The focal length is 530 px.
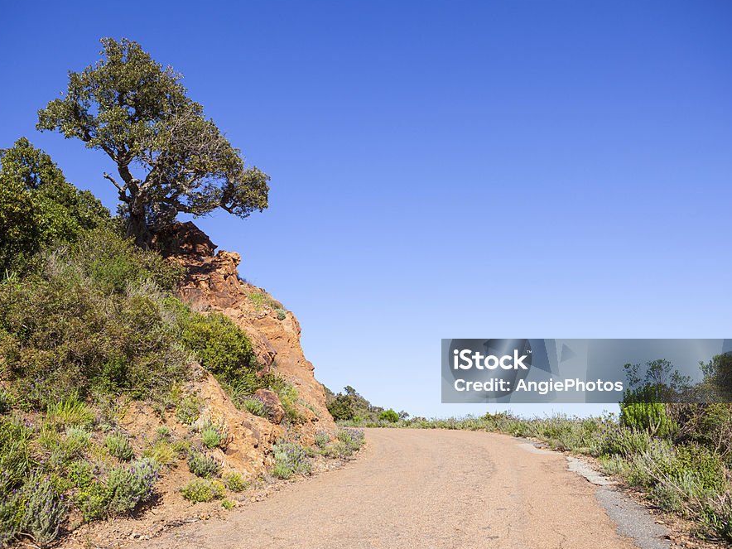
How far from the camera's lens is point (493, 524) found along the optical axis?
8.73 m

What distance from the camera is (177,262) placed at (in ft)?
76.7

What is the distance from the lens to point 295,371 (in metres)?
20.2

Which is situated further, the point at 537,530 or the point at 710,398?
the point at 710,398

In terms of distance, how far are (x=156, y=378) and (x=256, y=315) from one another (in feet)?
31.0

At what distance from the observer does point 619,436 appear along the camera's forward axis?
16.1m

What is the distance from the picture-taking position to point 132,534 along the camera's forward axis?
7.81 metres

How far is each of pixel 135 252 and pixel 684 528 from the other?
1961cm

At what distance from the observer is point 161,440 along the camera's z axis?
35.4ft

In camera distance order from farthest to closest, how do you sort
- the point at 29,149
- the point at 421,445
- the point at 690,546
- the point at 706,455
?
the point at 29,149 > the point at 421,445 > the point at 706,455 > the point at 690,546

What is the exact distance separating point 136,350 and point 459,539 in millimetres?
8678

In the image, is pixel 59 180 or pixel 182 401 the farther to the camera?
pixel 59 180

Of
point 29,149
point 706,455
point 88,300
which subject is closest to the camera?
point 706,455

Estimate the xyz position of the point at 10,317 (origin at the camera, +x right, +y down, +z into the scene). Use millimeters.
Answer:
(-7941, 963, 11655)

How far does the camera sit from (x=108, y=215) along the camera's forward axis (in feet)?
89.0

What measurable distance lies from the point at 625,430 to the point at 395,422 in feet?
64.0

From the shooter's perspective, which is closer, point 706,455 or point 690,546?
point 690,546

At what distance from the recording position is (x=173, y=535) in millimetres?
8001

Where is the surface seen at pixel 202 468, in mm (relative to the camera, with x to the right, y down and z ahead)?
(-3269, 3871, 10466)

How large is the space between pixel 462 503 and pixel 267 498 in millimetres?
3882

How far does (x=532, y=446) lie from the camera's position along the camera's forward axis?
20751 mm

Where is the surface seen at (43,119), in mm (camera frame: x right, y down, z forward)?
(-15437, -7402, 25050)

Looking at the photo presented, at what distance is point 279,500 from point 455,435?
51.9 feet
